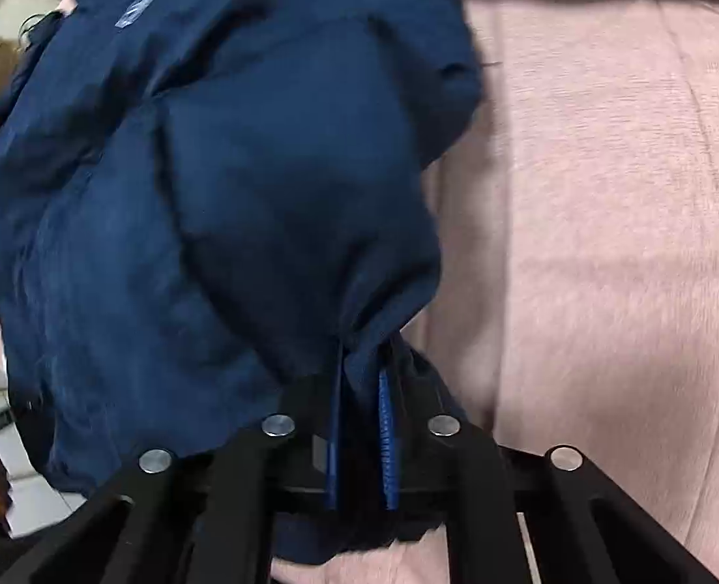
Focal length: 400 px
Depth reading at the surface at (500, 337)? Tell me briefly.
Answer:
Close to 16.8 centimeters.
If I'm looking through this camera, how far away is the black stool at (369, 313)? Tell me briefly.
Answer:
I can't see the black stool here.
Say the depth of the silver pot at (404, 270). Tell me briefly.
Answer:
I can't answer that: there isn't a silver pot in the photo.
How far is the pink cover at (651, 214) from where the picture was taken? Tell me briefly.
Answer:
That's 13.0 centimeters.
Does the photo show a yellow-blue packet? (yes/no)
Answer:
no
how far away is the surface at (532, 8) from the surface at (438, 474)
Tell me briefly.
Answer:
That's roughly 19.8 centimeters.
